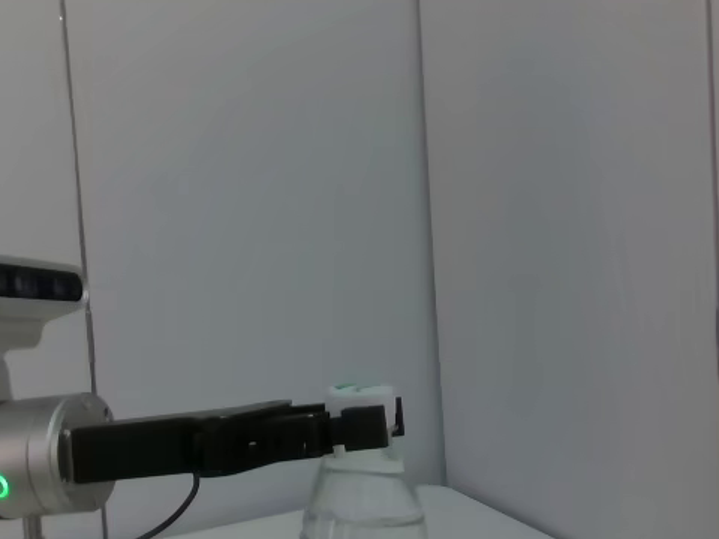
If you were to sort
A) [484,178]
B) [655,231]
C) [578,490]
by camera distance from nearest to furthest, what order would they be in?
[655,231] → [578,490] → [484,178]

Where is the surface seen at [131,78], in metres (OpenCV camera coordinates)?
(-0.204, -0.171, 0.822)

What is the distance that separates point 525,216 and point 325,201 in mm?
215

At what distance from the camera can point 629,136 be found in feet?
2.129

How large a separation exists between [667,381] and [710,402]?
40 millimetres

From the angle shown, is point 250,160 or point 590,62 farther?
point 250,160

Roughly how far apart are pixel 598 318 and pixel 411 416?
0.306 metres

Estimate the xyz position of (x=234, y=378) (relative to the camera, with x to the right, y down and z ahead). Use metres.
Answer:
(-0.119, 0.104, 0.870)

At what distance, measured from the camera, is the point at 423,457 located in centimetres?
95.4

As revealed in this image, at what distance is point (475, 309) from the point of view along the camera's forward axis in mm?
870

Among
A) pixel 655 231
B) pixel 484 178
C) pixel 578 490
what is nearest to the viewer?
pixel 655 231

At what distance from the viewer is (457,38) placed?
0.866 metres

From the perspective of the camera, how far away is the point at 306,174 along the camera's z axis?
89.3cm

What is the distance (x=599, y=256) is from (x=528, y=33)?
20.4 centimetres

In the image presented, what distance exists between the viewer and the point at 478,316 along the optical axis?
0.868m

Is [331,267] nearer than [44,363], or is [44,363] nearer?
[44,363]

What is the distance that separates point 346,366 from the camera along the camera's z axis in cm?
91.7

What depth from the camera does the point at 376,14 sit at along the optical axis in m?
0.918

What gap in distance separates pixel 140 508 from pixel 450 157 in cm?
44.1

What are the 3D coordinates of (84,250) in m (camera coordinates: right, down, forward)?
(-0.242, -0.017, 0.811)

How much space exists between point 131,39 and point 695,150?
19.62 inches

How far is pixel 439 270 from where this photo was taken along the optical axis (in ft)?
3.060
